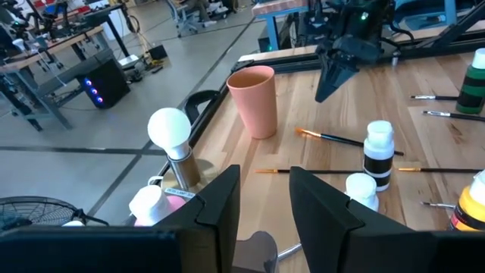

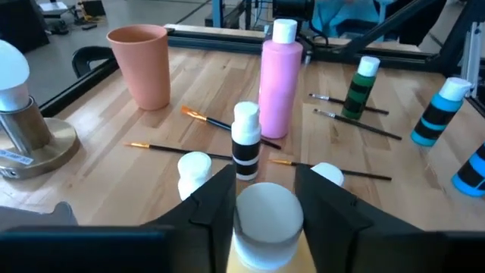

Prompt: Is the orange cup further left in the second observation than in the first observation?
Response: yes

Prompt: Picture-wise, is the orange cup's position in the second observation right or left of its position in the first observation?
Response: left

